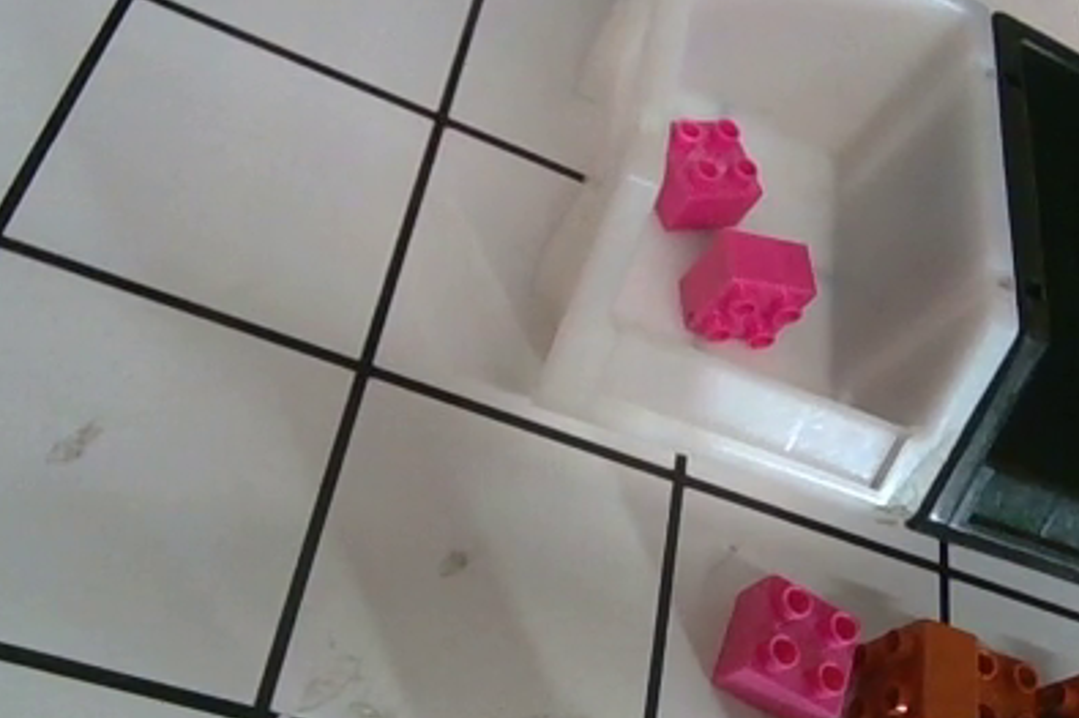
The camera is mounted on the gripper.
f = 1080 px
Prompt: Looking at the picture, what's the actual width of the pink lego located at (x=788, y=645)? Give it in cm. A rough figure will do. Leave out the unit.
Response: 4

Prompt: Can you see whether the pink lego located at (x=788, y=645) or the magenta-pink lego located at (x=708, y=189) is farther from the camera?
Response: magenta-pink lego

